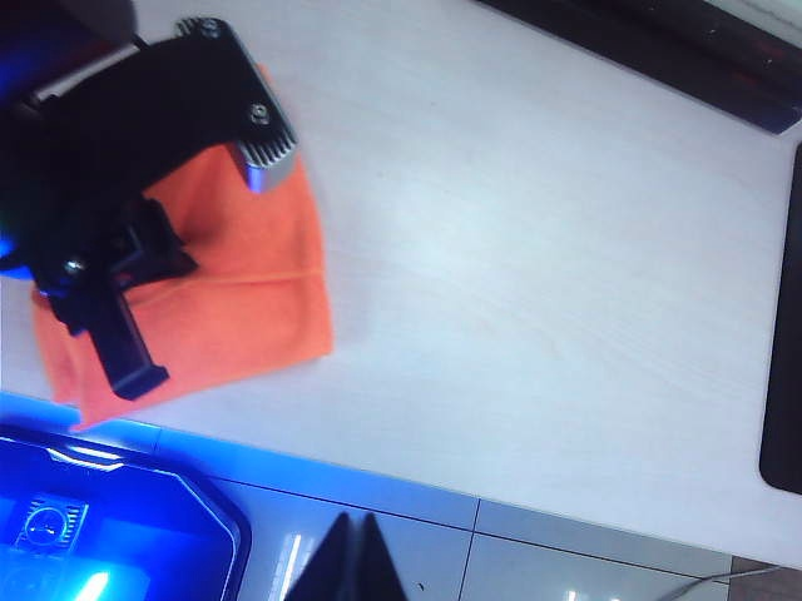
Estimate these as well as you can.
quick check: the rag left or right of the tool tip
For the rag, it's left.
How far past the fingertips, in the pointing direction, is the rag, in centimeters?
Looks like 21.4 cm.
